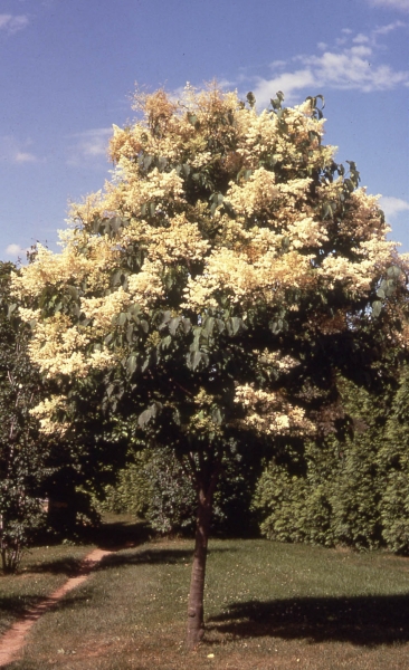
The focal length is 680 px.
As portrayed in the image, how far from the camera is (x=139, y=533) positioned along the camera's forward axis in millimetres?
29922

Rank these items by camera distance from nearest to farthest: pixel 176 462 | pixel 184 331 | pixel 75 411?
pixel 184 331 → pixel 75 411 → pixel 176 462

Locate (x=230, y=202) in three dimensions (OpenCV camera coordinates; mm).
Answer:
(339, -1708, 8781)

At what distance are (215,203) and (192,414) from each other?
2.74 meters

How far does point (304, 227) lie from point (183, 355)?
82.5 inches

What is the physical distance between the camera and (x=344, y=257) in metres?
9.09

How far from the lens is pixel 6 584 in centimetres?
1702

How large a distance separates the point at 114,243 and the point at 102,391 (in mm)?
1947

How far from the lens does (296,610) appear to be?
501 inches

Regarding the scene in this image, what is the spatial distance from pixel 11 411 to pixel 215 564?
709cm

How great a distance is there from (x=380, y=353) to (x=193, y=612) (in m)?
4.77

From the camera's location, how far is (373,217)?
30.4 feet

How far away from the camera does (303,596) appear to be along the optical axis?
1427 centimetres

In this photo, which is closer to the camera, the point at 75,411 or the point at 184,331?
the point at 184,331

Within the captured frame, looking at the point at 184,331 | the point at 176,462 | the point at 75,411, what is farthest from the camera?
the point at 176,462

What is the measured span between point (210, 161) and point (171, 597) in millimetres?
9394

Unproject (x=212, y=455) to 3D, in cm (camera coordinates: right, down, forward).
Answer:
(12, 177, 1002)

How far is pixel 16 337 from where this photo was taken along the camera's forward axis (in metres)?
18.2

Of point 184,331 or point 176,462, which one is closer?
point 184,331

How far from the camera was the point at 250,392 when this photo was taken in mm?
7828

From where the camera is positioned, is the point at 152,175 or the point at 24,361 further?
the point at 24,361

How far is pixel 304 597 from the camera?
14.1 meters

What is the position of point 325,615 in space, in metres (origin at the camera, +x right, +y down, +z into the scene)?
(2.17, 5.03, 12.19)
